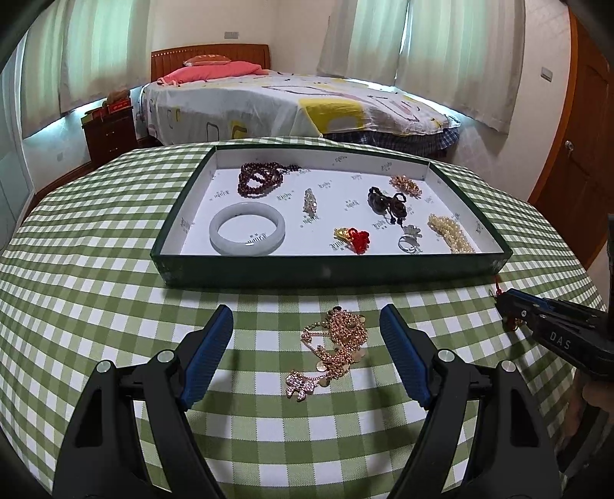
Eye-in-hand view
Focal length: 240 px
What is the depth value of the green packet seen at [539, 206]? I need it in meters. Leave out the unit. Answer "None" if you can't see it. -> None
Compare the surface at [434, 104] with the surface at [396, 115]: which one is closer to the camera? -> surface at [396, 115]
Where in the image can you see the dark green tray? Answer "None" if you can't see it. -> [245, 274]
